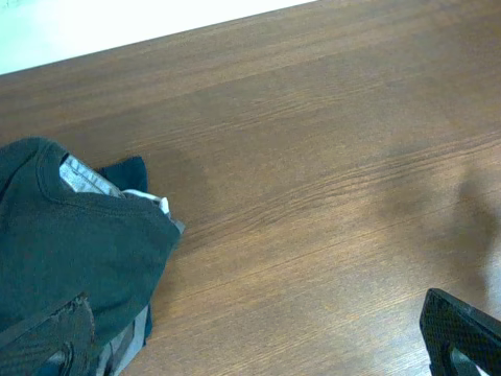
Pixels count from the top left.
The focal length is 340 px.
1. How far must I translate sideways so my jaws align with the dark green-black garment located at (32, 243), in mm?
238 mm to the left.
2. How much farther forward along the approach axis is the dark green-black garment located at (32, 243) than the fingertips, in mm?
About 220 mm.
